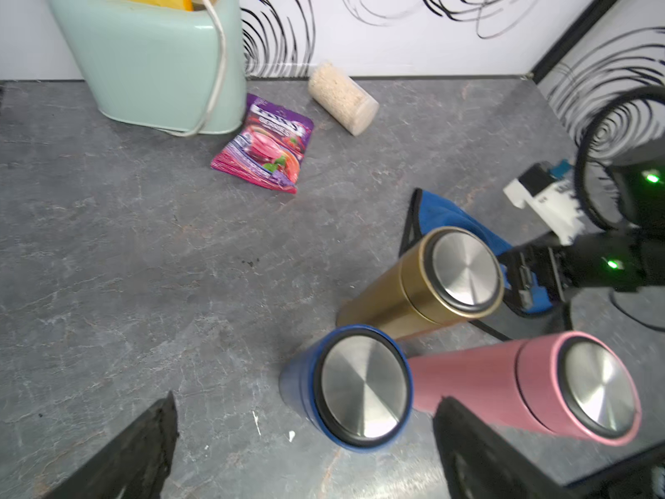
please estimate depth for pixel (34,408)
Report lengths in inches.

10.7 in

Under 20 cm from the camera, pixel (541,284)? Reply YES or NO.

NO

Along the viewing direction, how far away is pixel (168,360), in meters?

0.324 m

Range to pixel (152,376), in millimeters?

314 mm

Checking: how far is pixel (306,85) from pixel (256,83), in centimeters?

9.9 cm

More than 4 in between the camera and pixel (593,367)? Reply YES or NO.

YES

